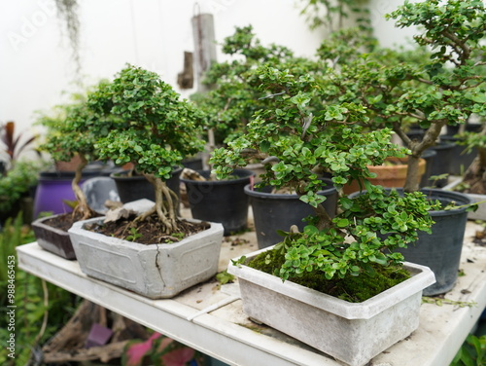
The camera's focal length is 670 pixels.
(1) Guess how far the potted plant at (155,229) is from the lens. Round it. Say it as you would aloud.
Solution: One hundred thirty-four centimetres
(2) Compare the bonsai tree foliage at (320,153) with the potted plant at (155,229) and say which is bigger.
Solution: The potted plant
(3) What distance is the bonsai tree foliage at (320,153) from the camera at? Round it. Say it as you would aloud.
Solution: One hundred three centimetres
